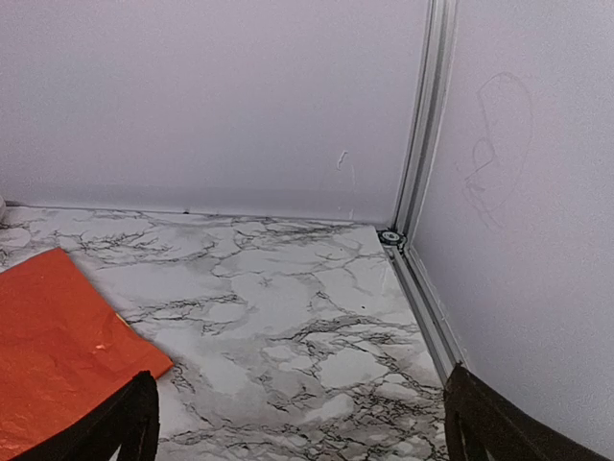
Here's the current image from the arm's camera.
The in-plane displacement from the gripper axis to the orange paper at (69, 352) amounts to 19.4cm to the left and 10.3cm down.
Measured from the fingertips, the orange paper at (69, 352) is 23.8cm away.
